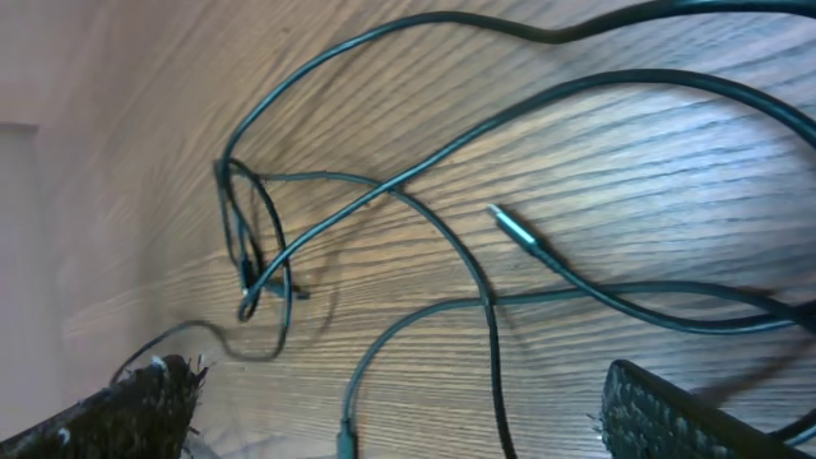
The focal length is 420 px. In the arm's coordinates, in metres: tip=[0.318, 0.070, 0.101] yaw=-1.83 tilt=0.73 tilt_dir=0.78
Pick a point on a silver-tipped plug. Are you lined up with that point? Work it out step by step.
Silver-tipped plug: pixel (517, 230)
Spot straight below the gripper: (560, 290)
Offset right in the picture ~ -0.019 m
Offset up in the picture ~ 0.026 m
Picture right, in the arm's axes = (cos(yaw), sin(yaw)) = (cos(-1.83), sin(-1.83)) = (-0.256, -0.967)
Picture up, in the arm's axes = (-sin(yaw), cos(yaw)) = (0.967, -0.256)
Move = offset right * picture right + offset up * picture up = -0.019 * (-0.256, -0.967) + 0.026 * (0.967, -0.256) = (0.030, 0.012) m
New position = tip + move = (0.318, 0.070) + (0.030, 0.012) = (0.348, 0.082) m
Distance to move = sqrt(0.030**2 + 0.012**2) = 0.032 m
Lined up (within 0.02 m)? 0.032 >= 0.02, so no
